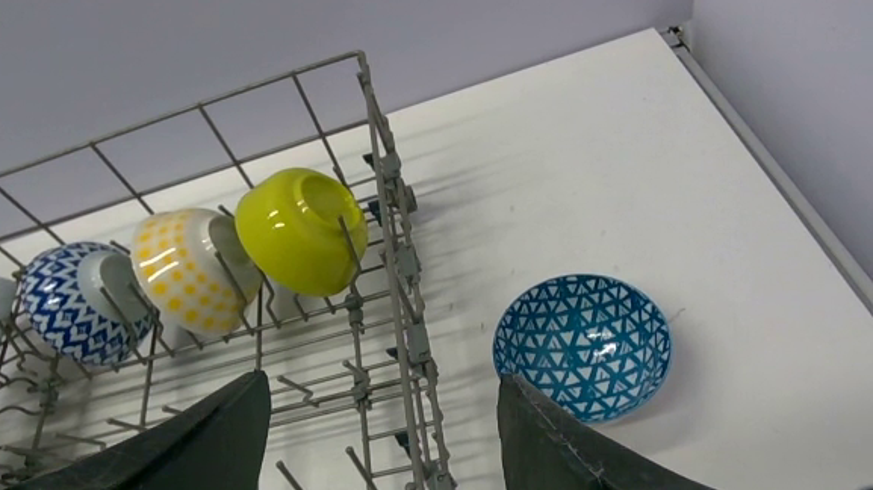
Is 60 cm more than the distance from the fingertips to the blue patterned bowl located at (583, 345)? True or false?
True.
